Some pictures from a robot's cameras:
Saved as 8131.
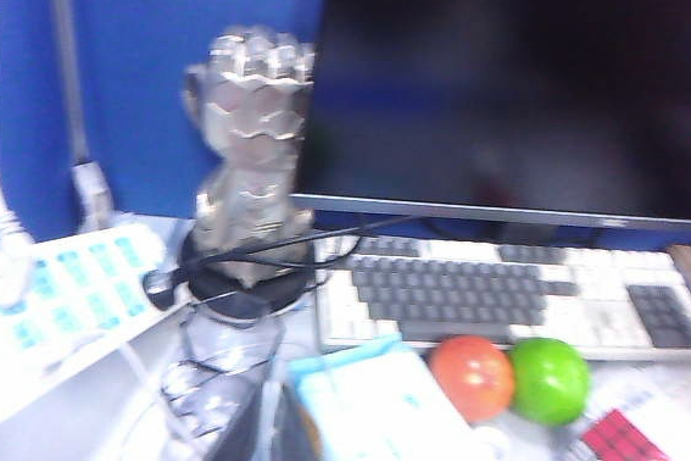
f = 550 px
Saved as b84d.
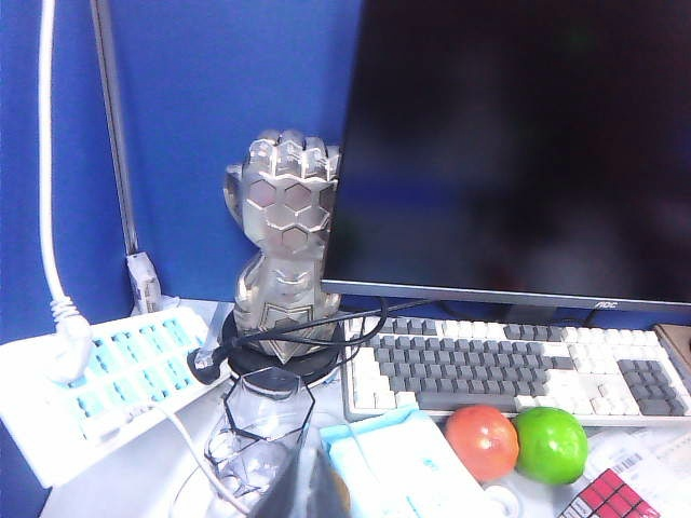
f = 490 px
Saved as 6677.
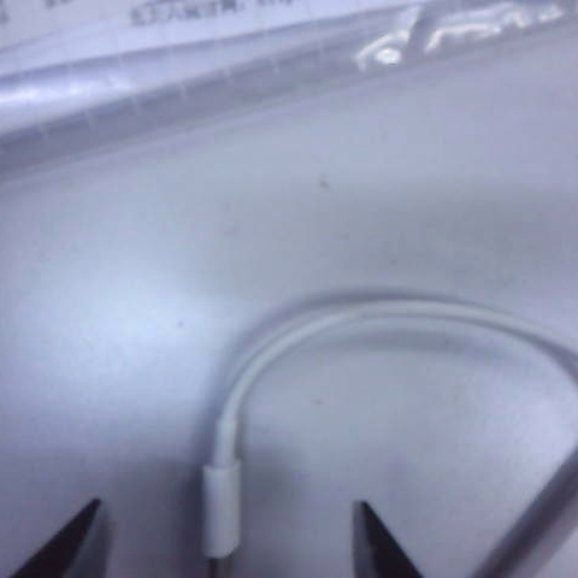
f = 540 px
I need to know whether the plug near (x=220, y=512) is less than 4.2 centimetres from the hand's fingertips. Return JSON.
{"estimate": true}

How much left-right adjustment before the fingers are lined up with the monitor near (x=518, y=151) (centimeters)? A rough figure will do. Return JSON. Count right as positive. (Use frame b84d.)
{"right_cm": 14}

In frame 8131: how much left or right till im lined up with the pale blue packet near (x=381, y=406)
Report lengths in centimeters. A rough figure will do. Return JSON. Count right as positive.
{"right_cm": 6}

